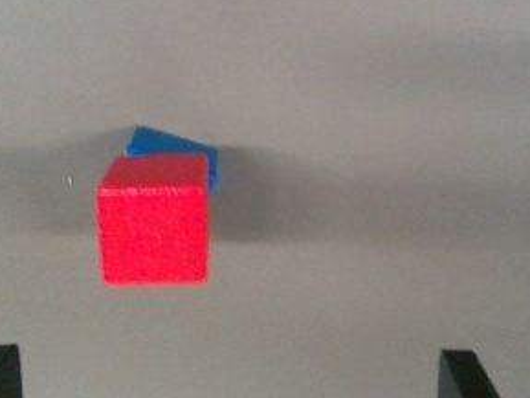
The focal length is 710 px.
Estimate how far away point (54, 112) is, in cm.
40.6
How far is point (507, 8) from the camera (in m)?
0.408
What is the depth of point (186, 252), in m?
0.336
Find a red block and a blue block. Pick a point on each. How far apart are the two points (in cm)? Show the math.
Red block: pixel (153, 197), depth ≈ 32.8 cm
Blue block: pixel (147, 142), depth ≈ 40.0 cm
Gap across the image ≈ 2.8 cm
Depth gap = 40.0 − 32.8 = 7.2 cm
Total distance = √(gap across the image² + depth gap²) = √(2.8² + 7.2²) = 7.7 cm
